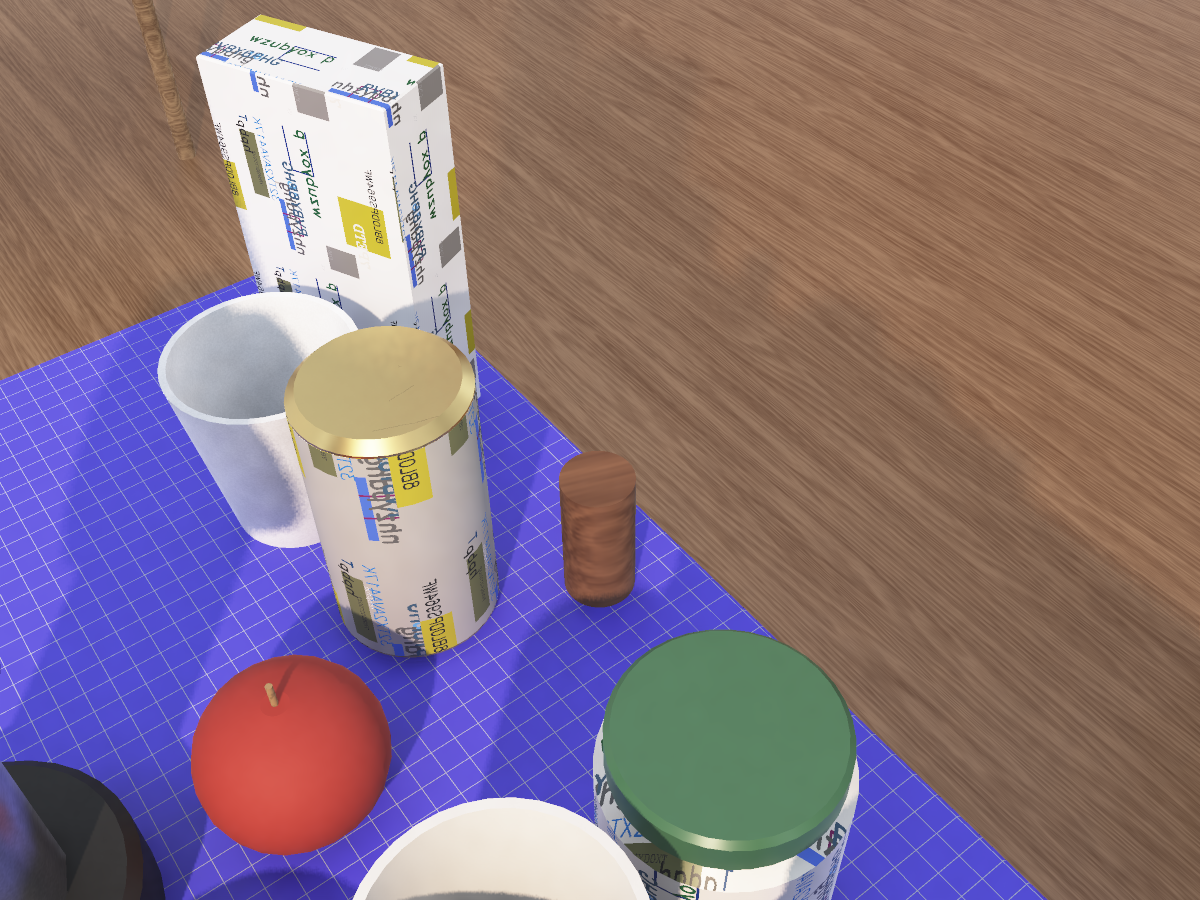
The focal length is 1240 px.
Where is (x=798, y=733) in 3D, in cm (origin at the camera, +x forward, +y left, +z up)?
(35.4, -5.7, -8.1)

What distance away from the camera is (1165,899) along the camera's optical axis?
3.585 ft

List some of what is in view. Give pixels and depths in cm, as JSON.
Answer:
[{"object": "cup", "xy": [249, 382], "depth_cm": 53.8}, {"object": "can", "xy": [397, 486], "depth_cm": 41.9}]

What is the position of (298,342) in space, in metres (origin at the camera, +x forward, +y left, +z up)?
(0.531, 0.129, 0.046)

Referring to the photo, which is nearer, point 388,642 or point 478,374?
point 388,642

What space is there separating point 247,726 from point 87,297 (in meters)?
1.46

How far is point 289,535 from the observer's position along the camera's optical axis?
0.53m

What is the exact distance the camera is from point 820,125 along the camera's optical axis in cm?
198.9

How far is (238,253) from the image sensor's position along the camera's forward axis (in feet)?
5.82

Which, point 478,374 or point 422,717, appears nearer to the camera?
point 422,717

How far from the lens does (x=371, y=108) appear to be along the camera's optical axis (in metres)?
0.45

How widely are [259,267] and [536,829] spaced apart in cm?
31.4

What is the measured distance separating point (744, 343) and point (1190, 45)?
1139 mm

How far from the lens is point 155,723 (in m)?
0.47

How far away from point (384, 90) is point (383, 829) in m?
0.27

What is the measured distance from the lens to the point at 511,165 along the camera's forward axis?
1921 mm

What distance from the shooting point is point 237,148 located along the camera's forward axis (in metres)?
0.51

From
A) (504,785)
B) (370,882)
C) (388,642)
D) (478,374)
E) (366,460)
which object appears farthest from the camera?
(478,374)
